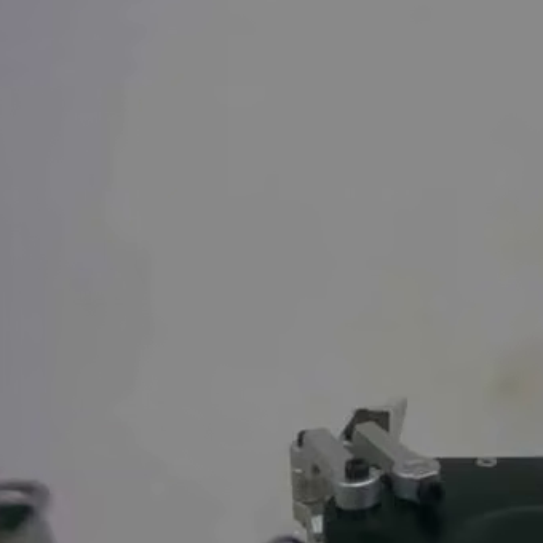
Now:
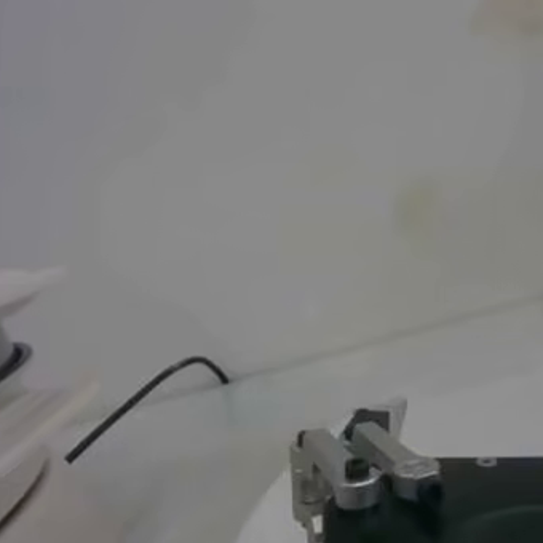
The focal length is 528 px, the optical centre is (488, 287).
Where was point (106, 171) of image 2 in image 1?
[217, 346]
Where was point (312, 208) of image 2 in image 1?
[409, 385]
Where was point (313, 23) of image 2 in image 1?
[418, 201]
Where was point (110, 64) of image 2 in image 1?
[230, 248]
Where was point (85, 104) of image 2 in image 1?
[205, 285]
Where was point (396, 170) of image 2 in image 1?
[498, 346]
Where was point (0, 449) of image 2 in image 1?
out of view
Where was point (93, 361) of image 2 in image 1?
[190, 530]
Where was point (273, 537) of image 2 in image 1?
out of view
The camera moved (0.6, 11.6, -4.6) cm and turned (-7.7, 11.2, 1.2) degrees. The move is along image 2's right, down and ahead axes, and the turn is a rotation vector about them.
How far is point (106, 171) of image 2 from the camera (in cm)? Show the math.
In image 1: (217, 346)
Lens distortion: too large to triangulate
Estimated depth ~ 52.5 cm
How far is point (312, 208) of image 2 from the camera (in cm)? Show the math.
In image 1: (409, 385)
Lens distortion: small
With the camera's turn undone = (409, 385) rotated by (7.7, -11.2, -1.2) degrees = (302, 319)
Parallax in y = 319 - 208 = 111 px
Pixels from centre = 319 - 287 = 32 px
Depth = (focal length * move down - pixels from centre * move ahead) / parallax = (528 * 11.6 - 32 * (-4.6)) / 111 = (6124.8 - (-147.2)) / 111 = 6272 / 111 = 56.5 cm
